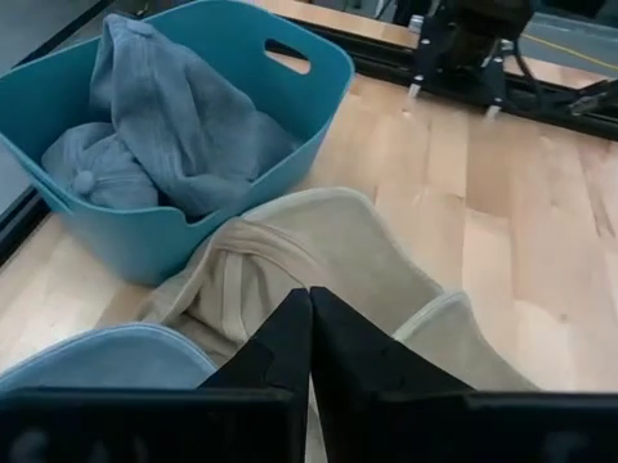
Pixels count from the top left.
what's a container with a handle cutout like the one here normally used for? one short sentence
It's used for storing and carrying things.

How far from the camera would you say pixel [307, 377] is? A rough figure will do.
I'd say 0.06 meters.

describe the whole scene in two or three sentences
A wooden tabletop holds a teal container with blue-grey cloth items inside, and beige and light blue fabric pieces lie in front of it. Dark gripper fingers reach in from the bottom of the view. Black mechanical hardware is mounted along the far edge of the table.

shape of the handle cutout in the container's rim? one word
oval

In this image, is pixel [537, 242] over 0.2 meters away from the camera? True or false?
True

